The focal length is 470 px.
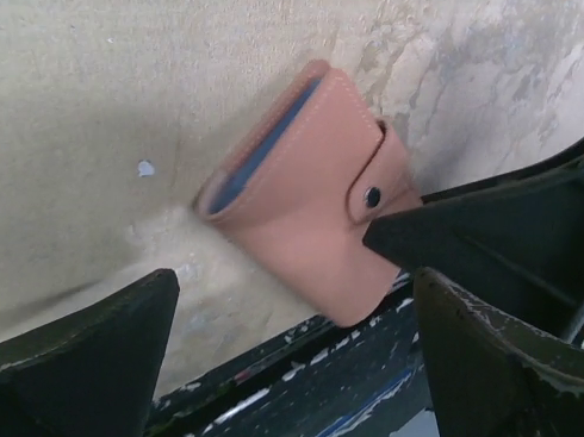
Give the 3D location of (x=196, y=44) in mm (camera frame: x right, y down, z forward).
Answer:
(-30, -55, 146)

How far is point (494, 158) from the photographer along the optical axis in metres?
0.299

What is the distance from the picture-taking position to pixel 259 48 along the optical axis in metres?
0.160

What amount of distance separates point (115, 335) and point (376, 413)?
24.8 centimetres

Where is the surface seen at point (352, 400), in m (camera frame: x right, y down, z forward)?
(0.037, 0.111, 0.283)

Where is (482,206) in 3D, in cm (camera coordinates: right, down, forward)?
(6.8, -0.4, 16.2)

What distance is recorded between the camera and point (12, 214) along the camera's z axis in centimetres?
13.3

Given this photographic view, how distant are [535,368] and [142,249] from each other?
0.424 ft

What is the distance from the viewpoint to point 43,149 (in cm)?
13.1

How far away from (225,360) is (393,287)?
0.116 metres

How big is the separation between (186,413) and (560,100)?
0.326 metres

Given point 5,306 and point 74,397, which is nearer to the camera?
point 74,397

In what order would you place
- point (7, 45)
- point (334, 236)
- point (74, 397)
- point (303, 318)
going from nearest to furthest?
point (74, 397) < point (7, 45) < point (334, 236) < point (303, 318)

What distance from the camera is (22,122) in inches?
4.93

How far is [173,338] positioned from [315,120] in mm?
101

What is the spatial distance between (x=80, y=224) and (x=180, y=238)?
0.115 feet

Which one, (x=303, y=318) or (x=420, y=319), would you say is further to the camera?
(x=303, y=318)

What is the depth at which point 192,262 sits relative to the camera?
0.582ft

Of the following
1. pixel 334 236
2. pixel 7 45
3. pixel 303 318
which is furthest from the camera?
pixel 303 318

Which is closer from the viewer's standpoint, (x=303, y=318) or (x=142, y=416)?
(x=142, y=416)

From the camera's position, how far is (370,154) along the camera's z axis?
0.626ft

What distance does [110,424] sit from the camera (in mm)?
100

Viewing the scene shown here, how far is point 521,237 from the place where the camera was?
15.7cm
